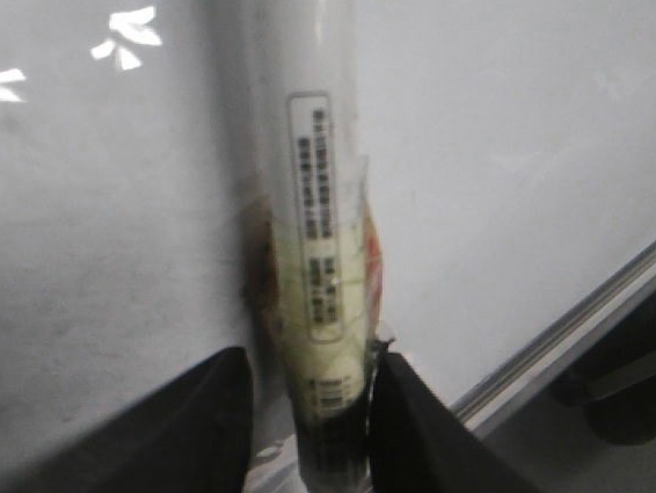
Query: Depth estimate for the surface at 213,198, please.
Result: 0.097 m
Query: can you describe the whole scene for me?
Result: a pale, tube-shaped object with a dark end and a printed label lies on a light grey surface, with two dark gripper fingers on either side of its lower end. something reddish-brown peeks out from behind it, and some bright reflections show at the upper left. a shiny strip runs along the surface's edge at the lower right, with a darker area beyond it.
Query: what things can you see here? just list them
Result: a marker-like tube, two dark gripper fingers, a pale surface, a metallic edge strip
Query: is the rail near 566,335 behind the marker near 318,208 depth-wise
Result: Yes
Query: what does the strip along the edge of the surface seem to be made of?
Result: metal, by the look of it
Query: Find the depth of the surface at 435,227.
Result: 0.132 m
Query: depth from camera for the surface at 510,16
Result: 0.118 m
